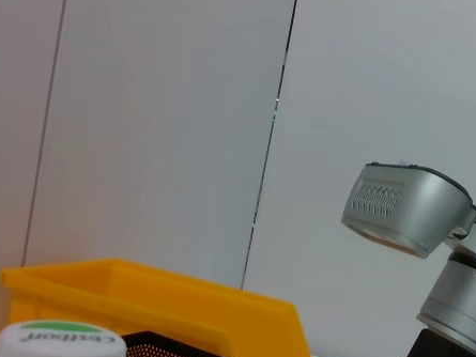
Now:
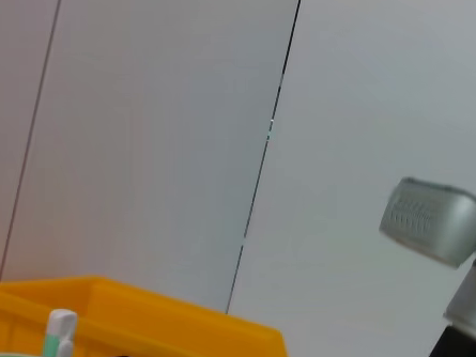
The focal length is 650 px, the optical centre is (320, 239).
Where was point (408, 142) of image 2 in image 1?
[412, 115]
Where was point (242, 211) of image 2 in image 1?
[251, 190]
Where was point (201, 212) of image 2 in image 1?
[212, 192]
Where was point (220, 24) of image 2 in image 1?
[222, 5]
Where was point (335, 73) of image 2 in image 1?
[337, 49]
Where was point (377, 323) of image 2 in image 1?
[388, 295]
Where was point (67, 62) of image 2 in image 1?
[77, 51]
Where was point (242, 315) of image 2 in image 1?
[256, 292]
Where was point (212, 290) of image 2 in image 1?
[226, 268]
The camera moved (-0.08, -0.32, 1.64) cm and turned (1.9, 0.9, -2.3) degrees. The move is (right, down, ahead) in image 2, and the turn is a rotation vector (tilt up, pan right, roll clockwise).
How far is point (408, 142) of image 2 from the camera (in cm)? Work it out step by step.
Match in image 1: (412, 115)
Lens distortion: small
Corrected for the turn = (412, 115) rotated by (-1.9, -0.9, 2.3) degrees = (406, 141)
Shift in x = 406 − 408 = -2 px, too small to triangulate
Depth ≈ 81.6 cm
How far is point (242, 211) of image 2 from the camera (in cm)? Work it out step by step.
Match in image 1: (251, 190)
Lens distortion: small
Corrected for the turn = (251, 190) rotated by (-1.9, -0.9, 2.3) degrees = (242, 209)
Shift in y = 209 − 211 = -2 px, too small to triangulate
Depth ≈ 86.0 cm
